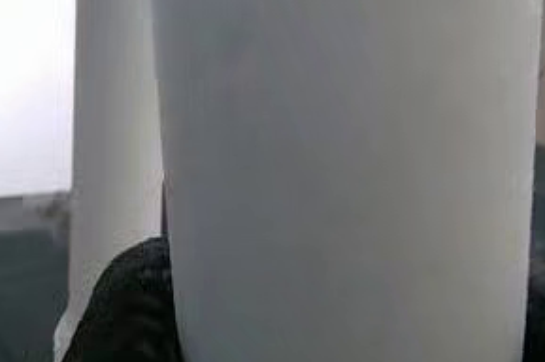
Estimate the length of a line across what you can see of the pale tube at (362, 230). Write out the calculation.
True span ≈ 3.2 cm
Edge pixels: (170, 230), (528, 230)
Span in pixels = 528 - 170 = 358 px
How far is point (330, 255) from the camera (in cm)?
6.1
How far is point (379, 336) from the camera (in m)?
0.06
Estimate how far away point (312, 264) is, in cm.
6.1
